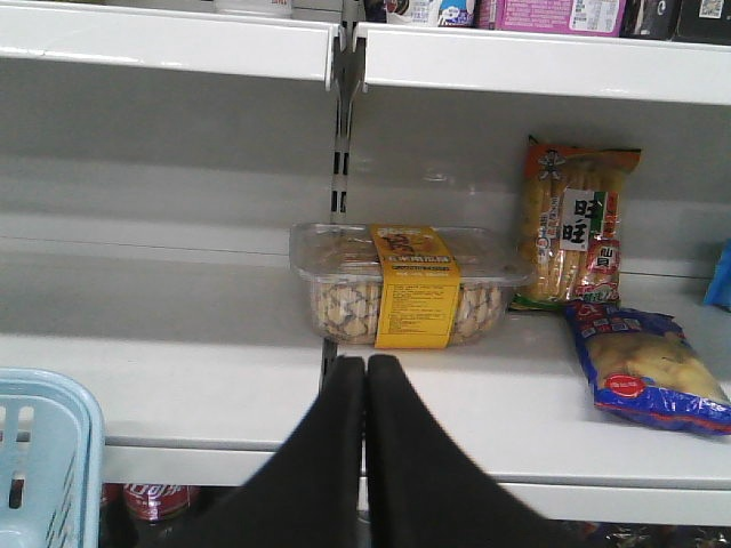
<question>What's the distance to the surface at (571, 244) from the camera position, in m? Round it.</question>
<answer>0.65</answer>
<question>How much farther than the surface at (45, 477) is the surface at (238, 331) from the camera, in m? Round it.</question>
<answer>0.20</answer>
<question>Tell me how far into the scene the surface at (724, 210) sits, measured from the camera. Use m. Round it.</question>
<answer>0.73</answer>
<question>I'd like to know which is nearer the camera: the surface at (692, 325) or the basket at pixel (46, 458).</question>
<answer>basket at pixel (46, 458)</answer>
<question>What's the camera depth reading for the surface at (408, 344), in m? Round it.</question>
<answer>0.56</answer>
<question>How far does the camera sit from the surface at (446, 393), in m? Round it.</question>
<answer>0.50</answer>
